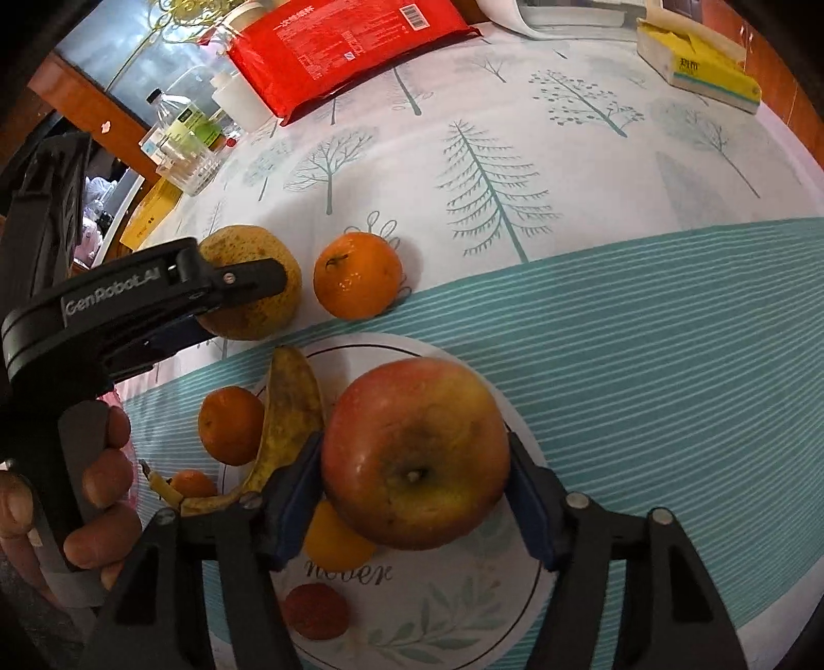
Does the orange at column 357, row 281 have a width above 93 mm?
No
Consider the spotted banana. Is the red-yellow apple to its right or its left in the image?
Right
Looking at the red-yellow apple, would the orange at column 357, row 281 have to come closer to the camera or go farther from it to end up there?
Closer
Is the spotted banana on the right-hand or left-hand side of the white plate at column 463, row 607 in this picture?
Left
